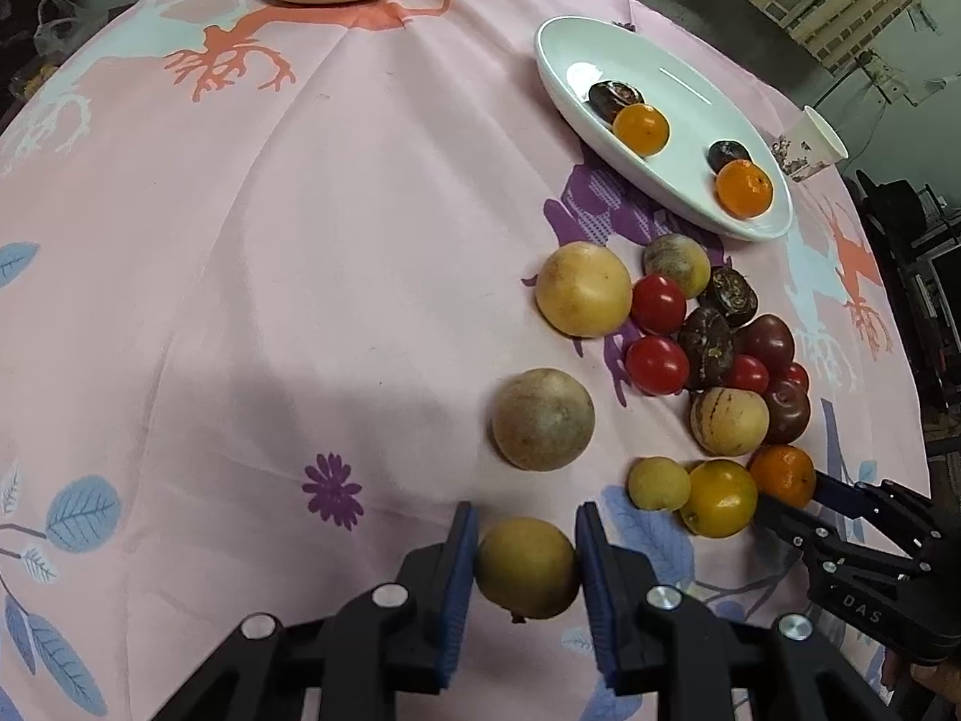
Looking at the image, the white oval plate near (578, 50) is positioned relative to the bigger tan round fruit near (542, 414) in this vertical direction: up.
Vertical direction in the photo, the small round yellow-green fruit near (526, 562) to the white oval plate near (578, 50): up.
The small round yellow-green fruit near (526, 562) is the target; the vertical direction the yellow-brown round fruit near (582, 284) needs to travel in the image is down.
